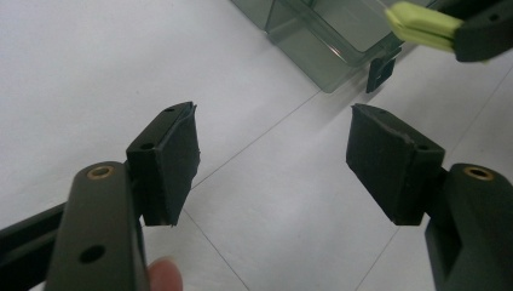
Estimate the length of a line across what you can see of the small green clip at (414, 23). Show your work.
Physical span ≈ 3.0 cm
Opposite edges: (386, 15), (452, 35)
Span in the image = √((452 − 386)² + (35 − 15)²) = 69 px
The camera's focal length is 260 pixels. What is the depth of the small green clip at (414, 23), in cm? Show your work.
Depth = focal length × physical span / span in the image = 260 × 3.0 / 69 = 11.3 cm
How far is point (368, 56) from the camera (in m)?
0.15
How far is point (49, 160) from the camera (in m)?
0.12
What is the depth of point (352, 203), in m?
0.15
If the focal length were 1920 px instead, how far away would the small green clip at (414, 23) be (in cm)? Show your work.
Depth = focal length × physical span / span in the image = 1920 × 3.0 / 69 = 83.5 cm
